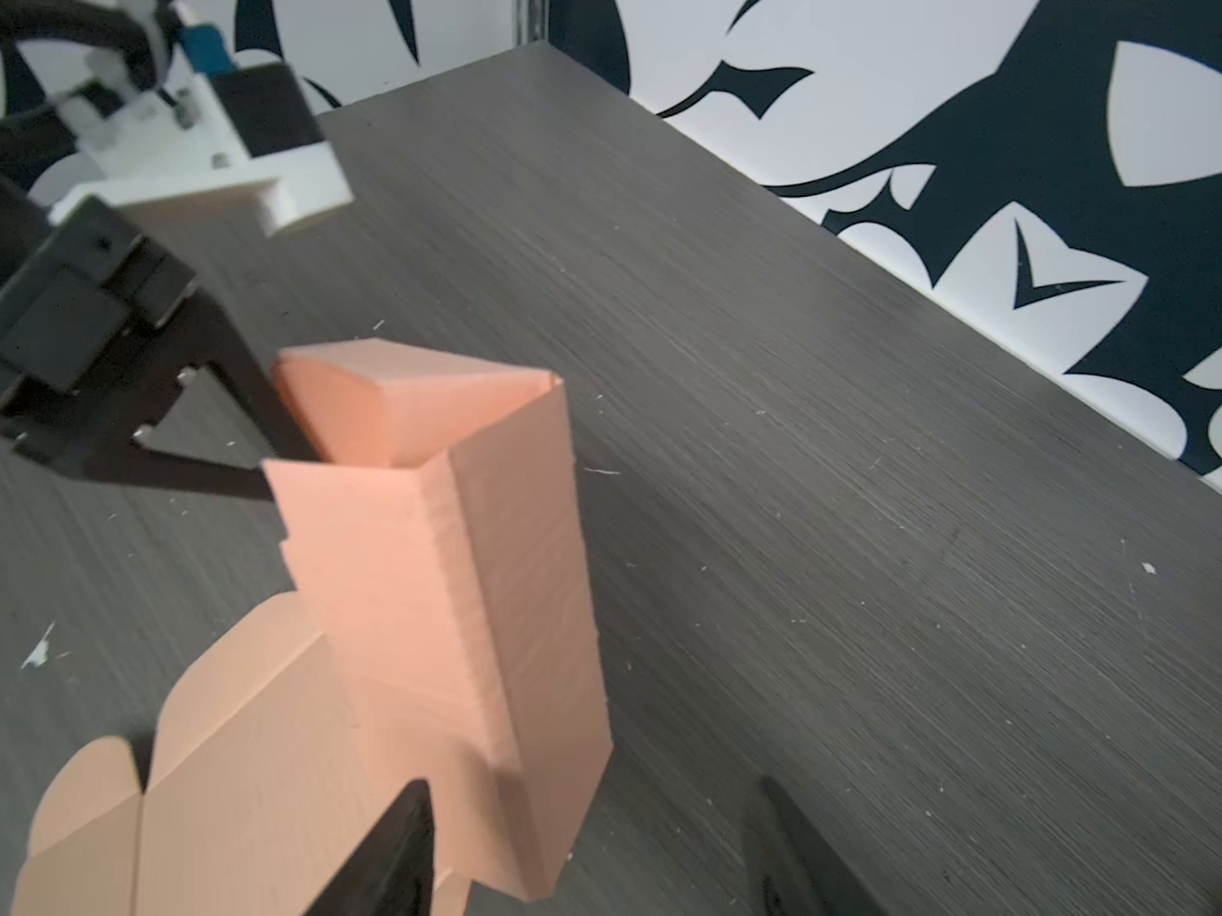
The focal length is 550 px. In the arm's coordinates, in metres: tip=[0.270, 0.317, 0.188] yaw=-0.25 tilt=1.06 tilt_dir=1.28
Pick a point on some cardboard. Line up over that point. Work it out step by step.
Cardboard: at (165, 882)
Where the gripper would land: (568, 834)
Error right in the image ~ -0.154 m
Error up in the image ~ -0.010 m
Image right, in the arm's axes = (cos(yaw), sin(yaw)) = (cos(-0.25), sin(-0.25)) = (0.969, -0.247)
Image up, in the arm's axes = (-sin(yaw), cos(yaw)) = (0.247, 0.969)
Move = error right * image right + error up * image up = -0.154 * (0.969, -0.247) + (-0.010) * (0.247, 0.969) = (-0.152, 0.028) m
Target = tip + move = (0.270, 0.317) + (-0.152, 0.028) = (0.118, 0.345) m
Length of the move = sqrt((-0.152)**2 + 0.028**2) = 0.155 m
Lined up already (within 0.02 m)? 0.155 >= 0.02, so no
